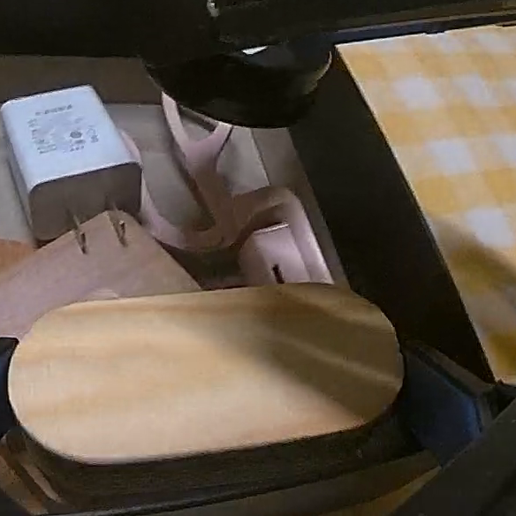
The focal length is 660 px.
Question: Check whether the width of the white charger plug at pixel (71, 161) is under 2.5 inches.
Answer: Yes.

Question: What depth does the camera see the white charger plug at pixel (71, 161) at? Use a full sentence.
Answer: The scene depth at the white charger plug at pixel (71, 161) is 7.6 inches.

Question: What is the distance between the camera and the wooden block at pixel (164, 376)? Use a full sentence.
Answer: The z-distance from the camera to the wooden block at pixel (164, 376) is 5.0 inches.

